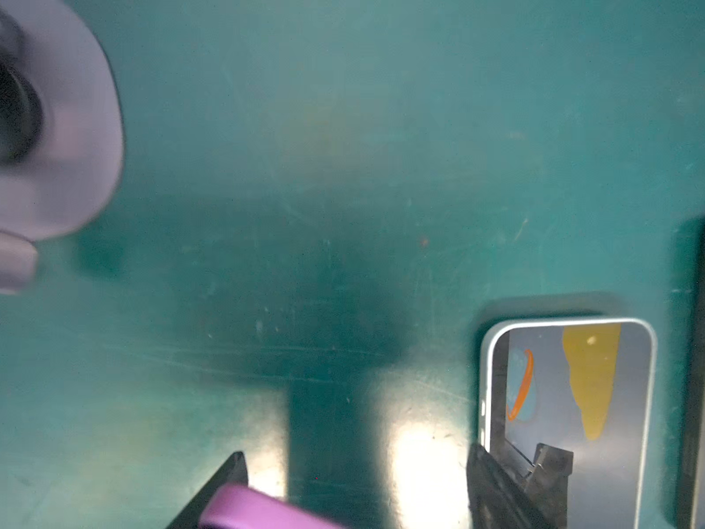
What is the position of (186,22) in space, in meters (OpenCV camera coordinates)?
(-0.060, -0.081, 0.116)

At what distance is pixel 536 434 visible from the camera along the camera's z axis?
0.121m

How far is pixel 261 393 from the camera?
0.118 metres

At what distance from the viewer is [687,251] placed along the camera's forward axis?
0.424ft

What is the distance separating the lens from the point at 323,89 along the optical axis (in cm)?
11.9

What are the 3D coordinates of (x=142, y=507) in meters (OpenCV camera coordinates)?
(-0.087, 0.094, 0.114)

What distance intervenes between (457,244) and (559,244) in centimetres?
4.4

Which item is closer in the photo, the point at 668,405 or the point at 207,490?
the point at 207,490

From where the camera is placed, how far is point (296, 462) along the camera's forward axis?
11.9cm

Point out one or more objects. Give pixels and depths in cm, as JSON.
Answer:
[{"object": "lavender phone stand", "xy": [29, 137], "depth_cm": 11.0}]

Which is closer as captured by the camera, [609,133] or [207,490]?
[207,490]

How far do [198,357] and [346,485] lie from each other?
8.0 centimetres

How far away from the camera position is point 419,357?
0.122 meters

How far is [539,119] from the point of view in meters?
0.125

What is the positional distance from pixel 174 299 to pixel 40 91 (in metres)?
0.080

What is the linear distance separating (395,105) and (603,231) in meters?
0.100

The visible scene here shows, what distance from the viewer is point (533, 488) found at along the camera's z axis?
121 mm
